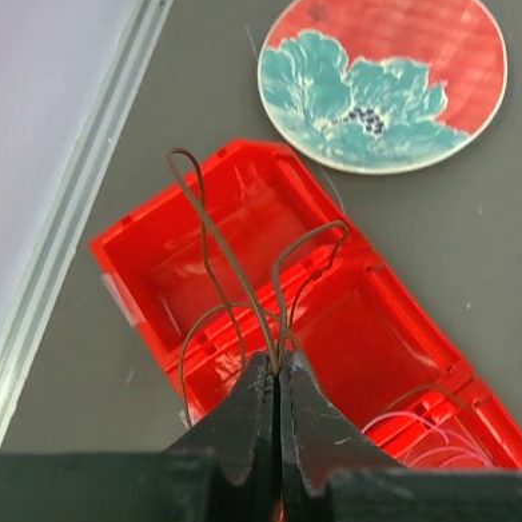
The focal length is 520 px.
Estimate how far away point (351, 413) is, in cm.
40.7
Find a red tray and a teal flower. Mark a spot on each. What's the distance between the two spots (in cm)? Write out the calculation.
Red tray: pixel (377, 353), depth: about 41.8 cm
Teal flower: pixel (365, 116), depth: about 46.9 cm
Gap across the image: about 20.7 cm
Depth gap = 46.9 - 41.8 = 5.1 cm
Straight-line distance = sqrt(gap across the image^2 + depth gap^2) = sqrt(20.7^2 + 5.1^2) = 21.3 cm
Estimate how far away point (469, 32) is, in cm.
46.5
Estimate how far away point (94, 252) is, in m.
0.390
